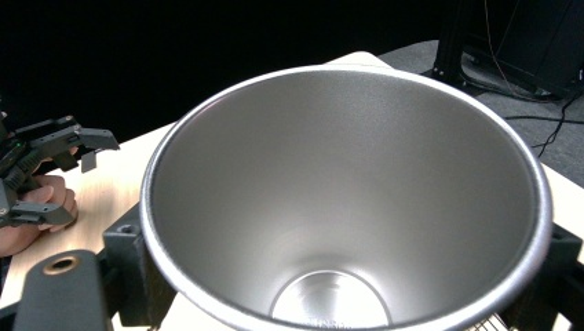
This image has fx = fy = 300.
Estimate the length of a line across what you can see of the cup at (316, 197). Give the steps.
Actual span ≈ 8.4 cm
Endpoints: (142, 197), (550, 197)
Span in the image = 550 − 142 = 408 px
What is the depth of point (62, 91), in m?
0.941
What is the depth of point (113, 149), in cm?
33.5
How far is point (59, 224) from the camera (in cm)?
26.8
